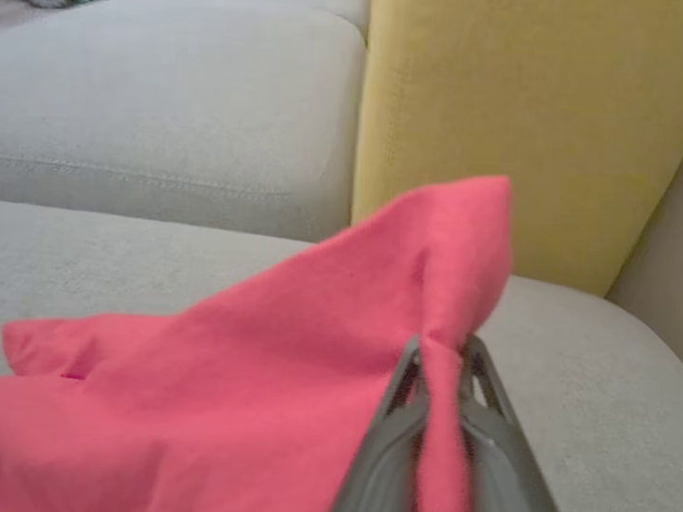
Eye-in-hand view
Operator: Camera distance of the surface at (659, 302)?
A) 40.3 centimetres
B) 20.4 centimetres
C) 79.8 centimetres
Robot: A) 40.3 centimetres
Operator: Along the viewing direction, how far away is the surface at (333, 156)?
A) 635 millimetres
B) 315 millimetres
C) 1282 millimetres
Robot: A) 635 millimetres
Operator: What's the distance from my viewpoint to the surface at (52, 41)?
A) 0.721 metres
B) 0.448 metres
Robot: A) 0.721 metres
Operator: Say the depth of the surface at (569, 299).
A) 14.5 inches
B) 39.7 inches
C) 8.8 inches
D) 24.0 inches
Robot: A) 14.5 inches
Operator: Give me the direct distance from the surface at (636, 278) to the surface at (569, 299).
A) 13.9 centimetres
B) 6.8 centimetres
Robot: A) 13.9 centimetres
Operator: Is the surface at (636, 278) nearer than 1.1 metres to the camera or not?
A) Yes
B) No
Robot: A) Yes
